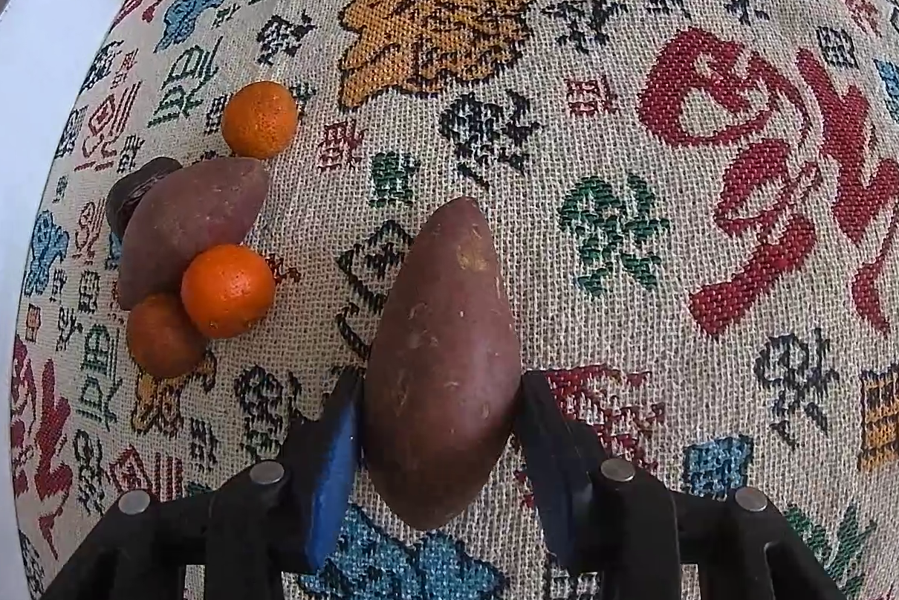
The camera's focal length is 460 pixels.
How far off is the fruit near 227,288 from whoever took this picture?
13 cm

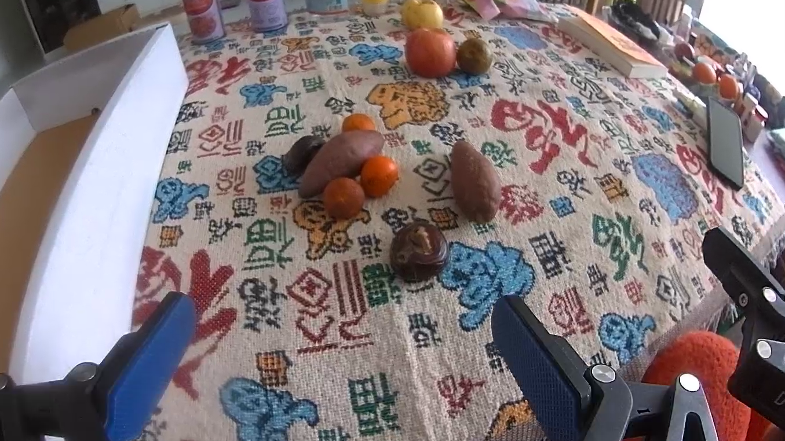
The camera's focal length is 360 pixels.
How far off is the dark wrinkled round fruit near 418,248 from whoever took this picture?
24 cm

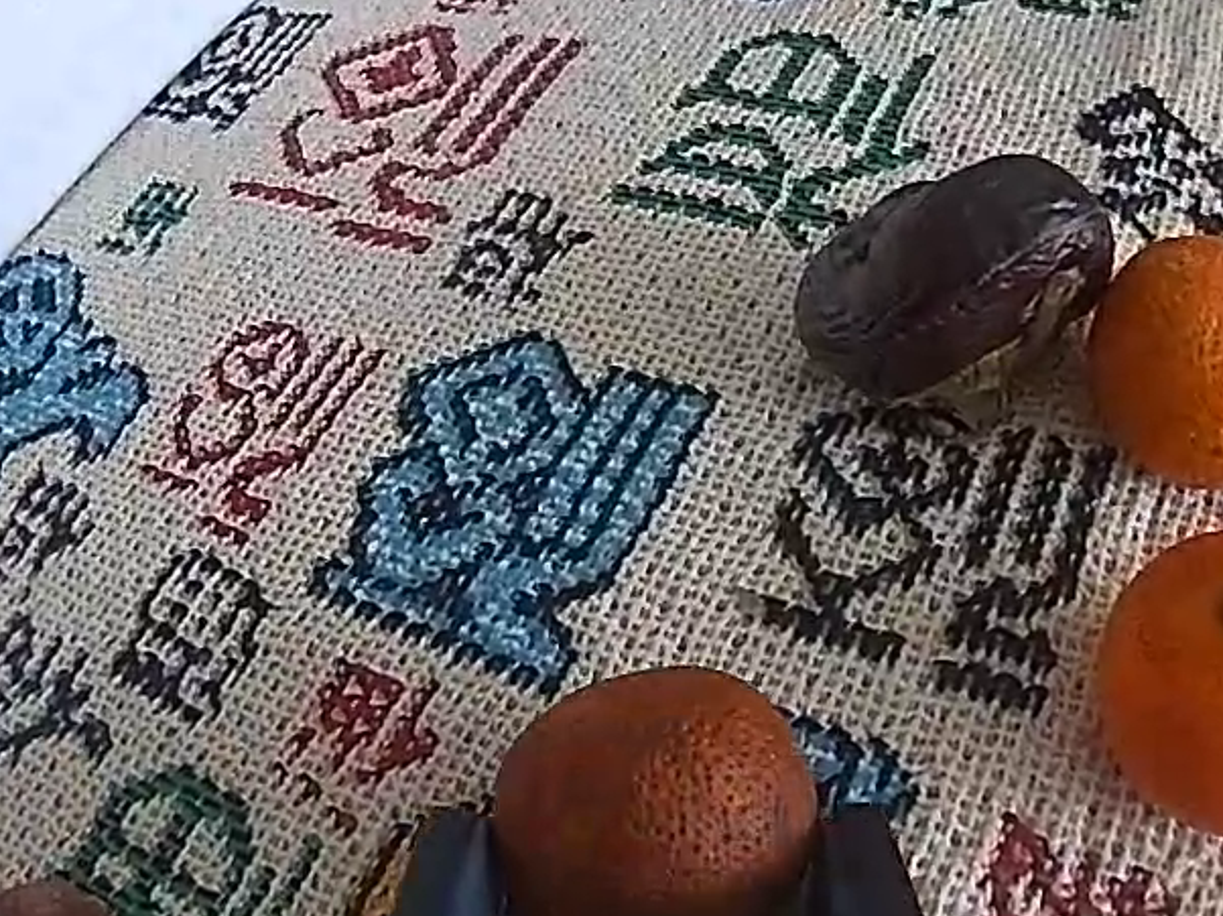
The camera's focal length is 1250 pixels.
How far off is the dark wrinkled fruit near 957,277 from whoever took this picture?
14 cm

